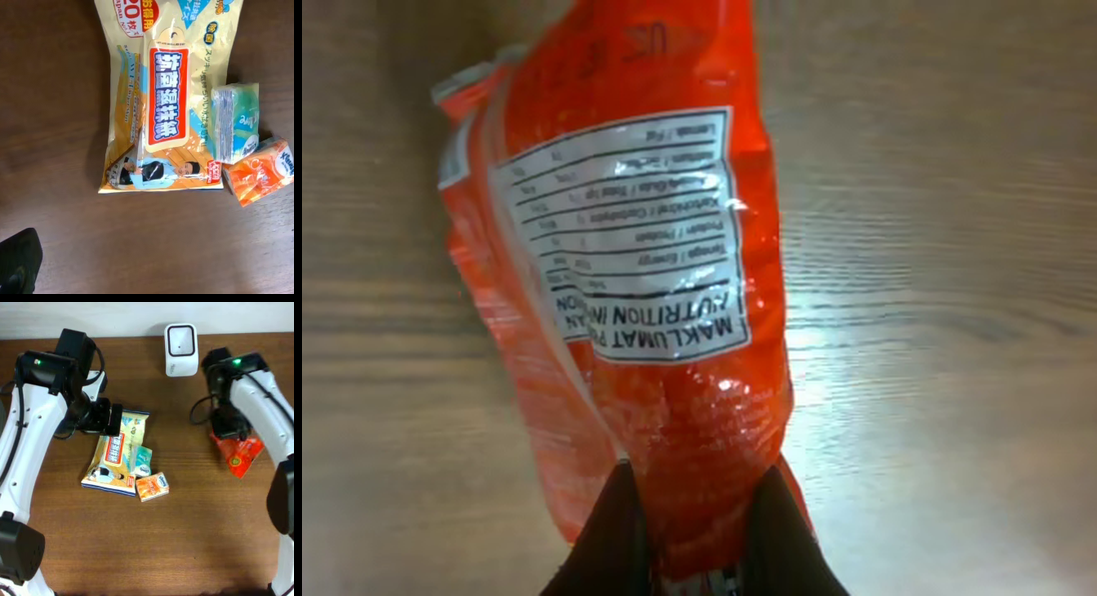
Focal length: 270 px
> Measure the yellow packet near (168, 90) to point (66, 56), straight line. Reply in plain English.
That's roughly 10.4 centimeters.
> Is the yellow packet near (168, 90) out past 12 centimeters from the camera? Return a boolean.
True
> Depth to point (142, 178), please. Reply in plain English.
I'd estimate 25.6 centimeters.
> For the log: distance between point (206, 78) and point (142, 178)? Reply in plain English.
I get 11.3 centimeters.
> Tell me the distance from the viewpoint to point (168, 231). Reply in plain English.
It's about 32.3 centimeters away.
> Guess how far point (66, 56) is from the lens. Reply in plain English.
It's roughly 25.9 centimeters from the lens.
> In this picture, how far from the camera is point (158, 128)? Reply in plain English.
It's roughly 24.4 centimeters from the lens.
> Quick one: depth of point (78, 140)? Reply in plain English.
Roughly 28.4 centimeters.
